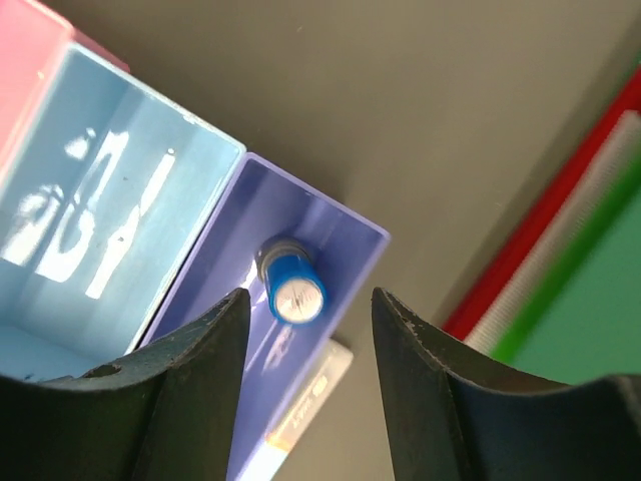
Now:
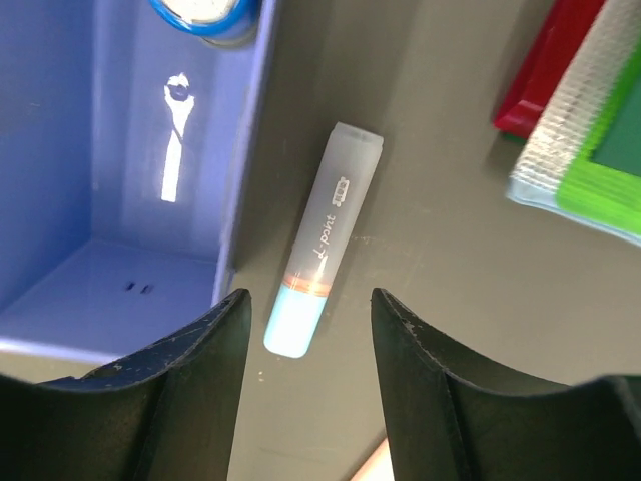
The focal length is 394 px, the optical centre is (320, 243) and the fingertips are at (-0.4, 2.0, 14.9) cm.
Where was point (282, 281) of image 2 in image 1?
[262, 437]
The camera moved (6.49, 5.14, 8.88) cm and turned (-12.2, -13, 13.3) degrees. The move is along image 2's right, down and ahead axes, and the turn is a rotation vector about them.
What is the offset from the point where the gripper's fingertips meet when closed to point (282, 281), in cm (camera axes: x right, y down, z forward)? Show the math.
Same point in image 1: (262, 437)
Lens distortion: small
With the camera's turn undone = (262, 437) rotated by (12.2, 13, -13.3) degrees = (386, 340)
Disparity in x = 386 - 282 = 104 px
Pixels from centre = 386 - 320 = 66 px
Depth = (focal length * move right - pixels from centre * move ahead) / disparity = (394 * 6.49 - 66 * 8.88) / 104 = (2557.06 - 586.08) / 104 = 1970.98 / 104 = 19.0 cm
Right of the camera = (x - centre x) * depth / focal length = (282 - 320) * 19.0 / 394 = -1.8 cm
Down from the camera = (y - centre y) * depth / focal length = (281 - 243) * 19.0 / 394 = 1.8 cm
From the fingertips = (right, down, depth) - fingertips = (-1.8, 1.8, 19.0) - (-0.4, 2.0, 14.9) = (-1.4, -0.2, 4.1) cm
Between the fingers? no
